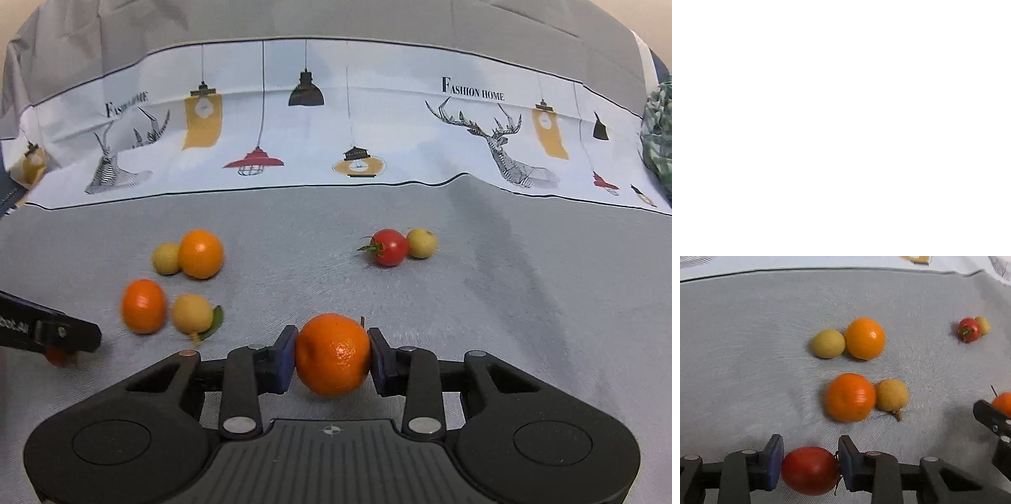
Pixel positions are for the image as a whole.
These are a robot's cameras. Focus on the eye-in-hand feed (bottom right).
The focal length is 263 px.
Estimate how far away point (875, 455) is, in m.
0.103
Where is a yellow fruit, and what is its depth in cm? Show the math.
Pixel: (827, 343)
Endpoints: (811, 351), (844, 337)
Size in pixels = √((844 − 811)² + (351 − 337)²) = 36 px
True size ≈ 3.1 cm
Distance from the camera = focal length × true size ÷ size in pixels = 263 × 3.1 ÷ 36 = 22.6 cm
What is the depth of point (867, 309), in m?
0.278
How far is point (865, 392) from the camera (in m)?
0.193
